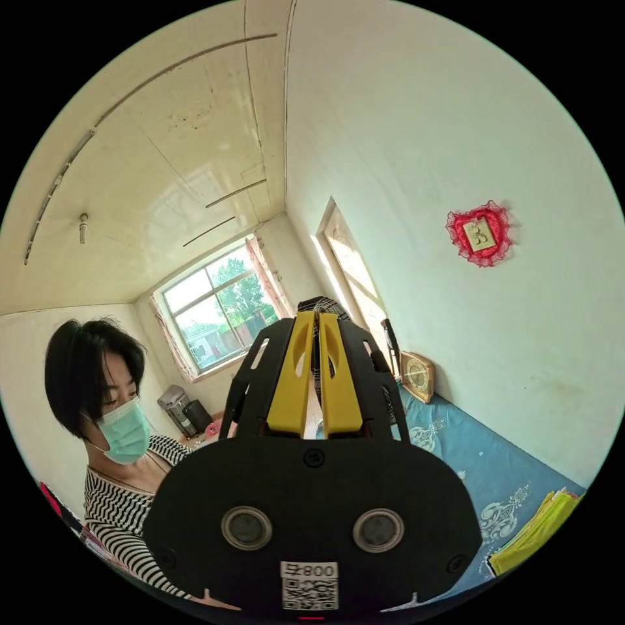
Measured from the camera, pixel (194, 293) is 4.07 m away.
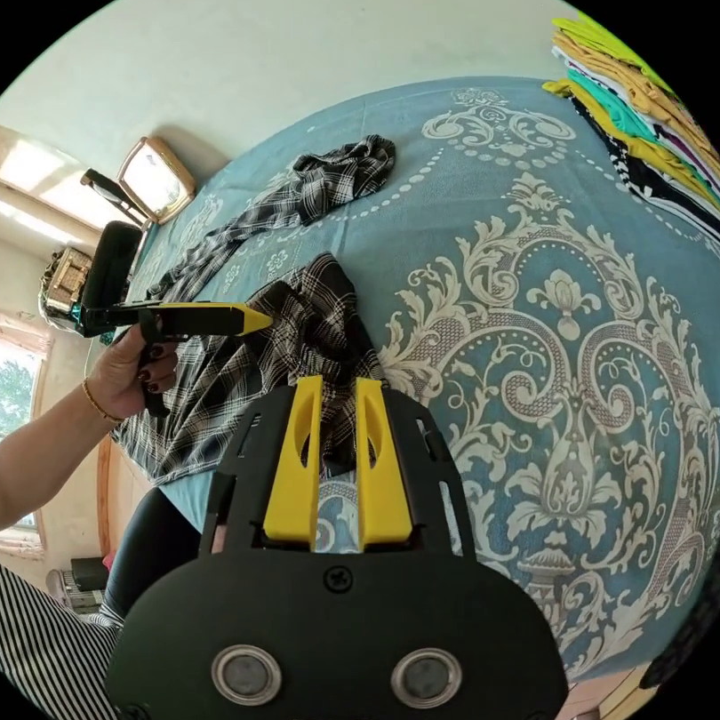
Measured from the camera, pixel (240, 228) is 0.46 m away.
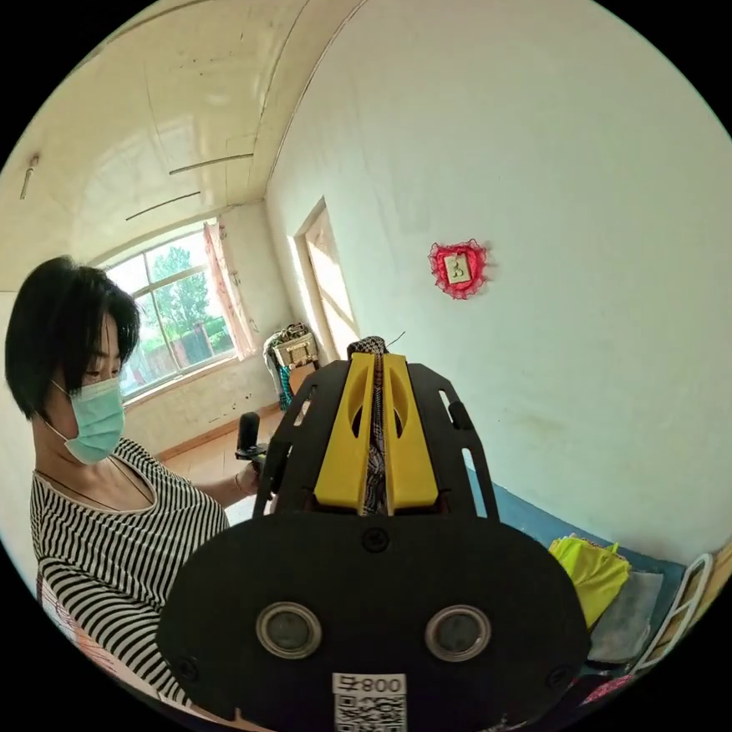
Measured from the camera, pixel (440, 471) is 0.07 m away.
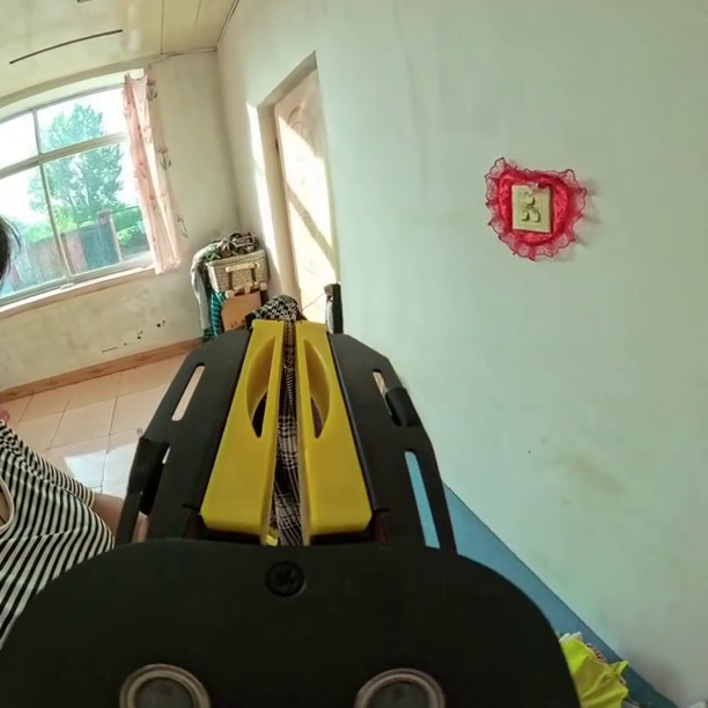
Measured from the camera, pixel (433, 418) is 1.63 m away.
